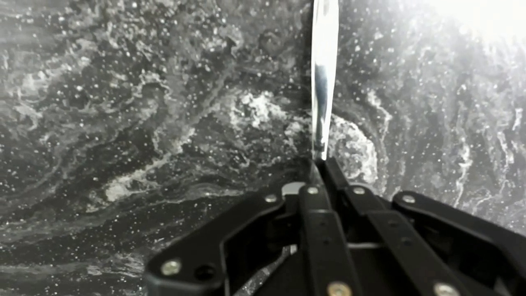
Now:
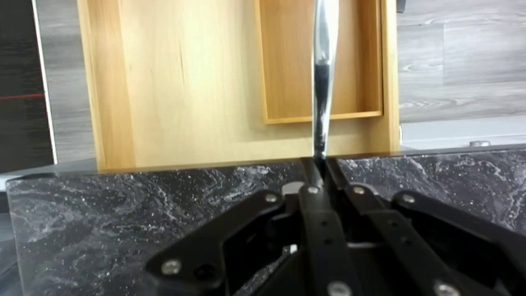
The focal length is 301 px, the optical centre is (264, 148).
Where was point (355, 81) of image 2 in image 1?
out of view
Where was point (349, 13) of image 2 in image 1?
out of view
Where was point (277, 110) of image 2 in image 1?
out of view
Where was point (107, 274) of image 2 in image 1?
out of view
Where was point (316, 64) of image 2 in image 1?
moved
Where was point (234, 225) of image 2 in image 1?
on the gripper
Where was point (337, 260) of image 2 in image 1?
on the gripper
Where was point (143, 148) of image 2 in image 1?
out of view
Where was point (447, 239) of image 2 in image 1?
on the gripper
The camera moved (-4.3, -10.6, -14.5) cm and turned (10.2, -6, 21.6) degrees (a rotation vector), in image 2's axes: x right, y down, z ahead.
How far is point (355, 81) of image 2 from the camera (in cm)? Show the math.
Same point in image 1: out of view, so can't triangulate
Depth ≈ 42.8 cm
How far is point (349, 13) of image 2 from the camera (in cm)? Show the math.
Same point in image 1: out of view, so can't triangulate
Depth ≈ 41.7 cm
